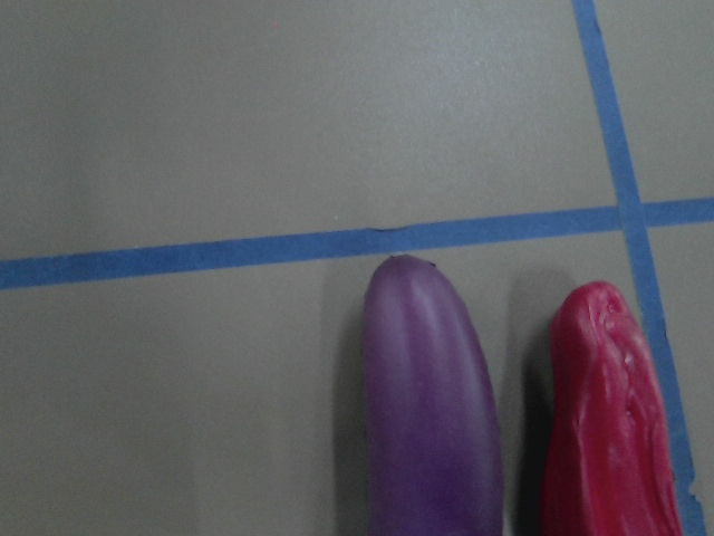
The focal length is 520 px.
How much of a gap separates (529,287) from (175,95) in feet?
0.497

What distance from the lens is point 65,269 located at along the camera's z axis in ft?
0.587

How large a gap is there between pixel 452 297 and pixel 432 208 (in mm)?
45

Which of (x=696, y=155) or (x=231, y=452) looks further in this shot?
(x=696, y=155)

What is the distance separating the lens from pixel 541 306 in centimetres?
19.7

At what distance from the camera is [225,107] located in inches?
7.68

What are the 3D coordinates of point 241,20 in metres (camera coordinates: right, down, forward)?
(-0.045, -0.097, 0.201)

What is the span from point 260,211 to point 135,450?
9.2 cm

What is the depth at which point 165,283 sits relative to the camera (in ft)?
0.598

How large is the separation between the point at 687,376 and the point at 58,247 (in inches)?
9.33

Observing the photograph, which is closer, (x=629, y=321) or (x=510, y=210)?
(x=629, y=321)

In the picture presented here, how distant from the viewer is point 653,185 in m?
0.210

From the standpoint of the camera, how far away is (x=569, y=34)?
21.6cm

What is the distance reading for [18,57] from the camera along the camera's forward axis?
0.618 ft

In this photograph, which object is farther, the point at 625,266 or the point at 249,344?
the point at 625,266

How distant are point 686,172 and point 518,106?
0.247 ft

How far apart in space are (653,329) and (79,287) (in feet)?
0.696

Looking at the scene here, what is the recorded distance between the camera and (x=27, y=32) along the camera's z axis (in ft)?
0.624

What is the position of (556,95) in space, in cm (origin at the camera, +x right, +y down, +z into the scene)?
(8.1, -7.1, 21.1)

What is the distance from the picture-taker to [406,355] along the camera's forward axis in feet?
0.516

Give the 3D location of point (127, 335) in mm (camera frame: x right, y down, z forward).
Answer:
(-79, 22, 178)
